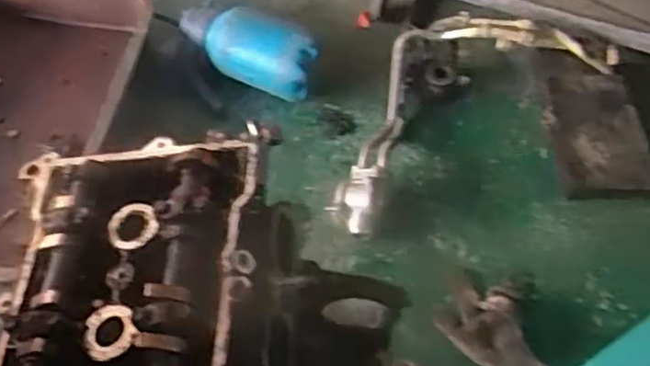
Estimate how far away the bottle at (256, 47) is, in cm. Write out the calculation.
Opposite edges: (179, 22), (310, 68)
True size ≈ 25.4 cm
Apparent size = √((310 - 179)² + (68 - 22)²) = 139 px
Focal length ≈ 690 px
Depth = focal length × true size / apparent size = 690 × 25.4 / 139 = 126.1 cm
